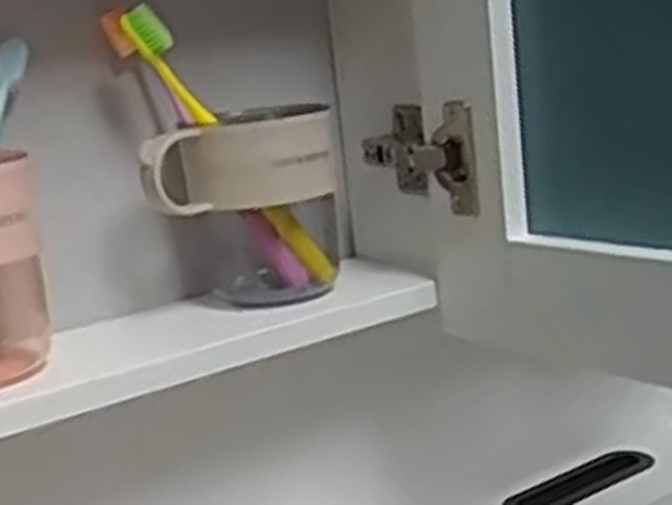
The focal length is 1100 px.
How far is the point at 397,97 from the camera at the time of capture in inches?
24.64

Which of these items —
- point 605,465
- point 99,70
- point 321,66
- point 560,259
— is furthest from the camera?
point 605,465

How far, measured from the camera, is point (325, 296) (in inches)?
24.02

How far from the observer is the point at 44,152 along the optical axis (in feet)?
1.902

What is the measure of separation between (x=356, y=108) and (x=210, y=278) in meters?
0.138

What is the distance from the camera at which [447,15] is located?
1.849ft

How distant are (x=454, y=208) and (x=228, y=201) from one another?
11.9cm

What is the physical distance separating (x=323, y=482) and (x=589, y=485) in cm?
19.6

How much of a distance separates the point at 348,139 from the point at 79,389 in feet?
0.781

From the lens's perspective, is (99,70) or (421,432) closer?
(99,70)

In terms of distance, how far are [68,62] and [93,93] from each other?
2.1 cm

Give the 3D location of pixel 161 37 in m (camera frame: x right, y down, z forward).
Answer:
(-0.088, -0.107, 0.552)

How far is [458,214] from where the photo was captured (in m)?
0.583

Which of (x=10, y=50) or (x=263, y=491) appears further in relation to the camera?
(x=263, y=491)

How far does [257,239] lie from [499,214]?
0.133 m

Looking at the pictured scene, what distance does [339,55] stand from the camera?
0.667 m

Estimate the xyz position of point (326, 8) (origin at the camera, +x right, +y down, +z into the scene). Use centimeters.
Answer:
(-0.6, -14.8, 67.0)

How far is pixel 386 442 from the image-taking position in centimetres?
68.6

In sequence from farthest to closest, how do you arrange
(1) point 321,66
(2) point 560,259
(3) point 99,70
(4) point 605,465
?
(4) point 605,465 → (1) point 321,66 → (3) point 99,70 → (2) point 560,259

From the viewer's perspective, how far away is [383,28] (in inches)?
24.23

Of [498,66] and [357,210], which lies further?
[357,210]

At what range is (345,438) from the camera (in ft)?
2.261

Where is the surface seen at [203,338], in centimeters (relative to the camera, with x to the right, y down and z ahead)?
(-7.0, 4.5, 57.8)
